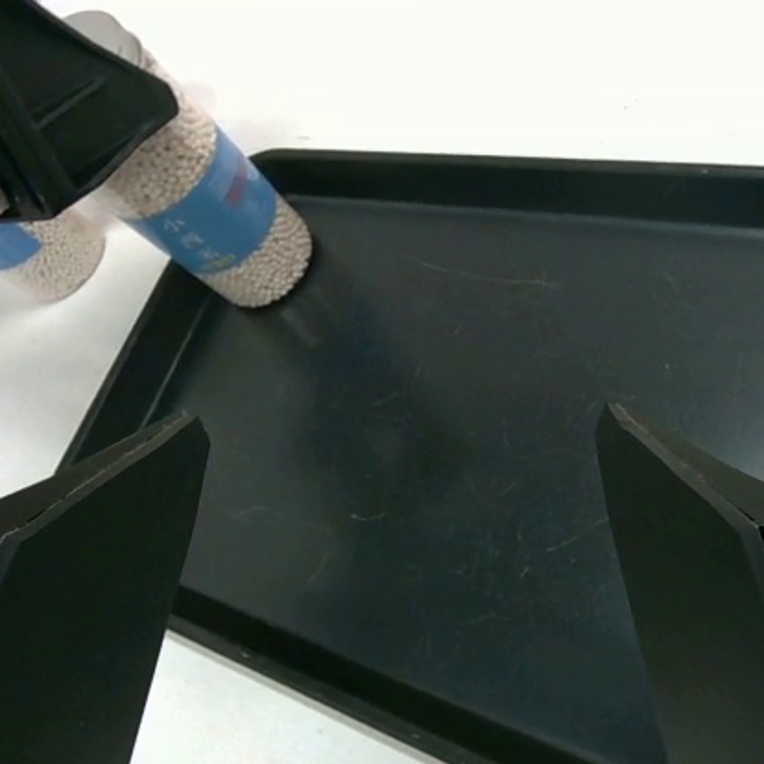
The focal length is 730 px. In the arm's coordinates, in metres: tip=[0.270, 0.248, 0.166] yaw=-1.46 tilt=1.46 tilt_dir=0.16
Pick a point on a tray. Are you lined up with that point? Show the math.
Tray: pixel (403, 556)
Where the gripper would land, going straight down: (562, 586)
Gap right in the image ≈ -0.063 m
Gap up in the image ≈ 0.017 m
Image right, in the arm's axes = (cos(yaw), sin(yaw)) = (cos(-1.46), sin(-1.46)) = (0.111, -0.994)
Image up, in the arm's axes = (-sin(yaw), cos(yaw)) = (0.994, 0.111)
Move = gap right × image right + gap up × image up = -0.063 × (0.111, -0.994) + 0.017 × (0.994, 0.111) = (0.010, 0.065) m
Goal = tip + move = (0.270, 0.248) + (0.010, 0.065) = (0.280, 0.313) m
Distance to move = √(0.010² + 0.065²) = 0.066 m
Lined up (within 0.02 m)? 0.066 ≥ 0.02, so no
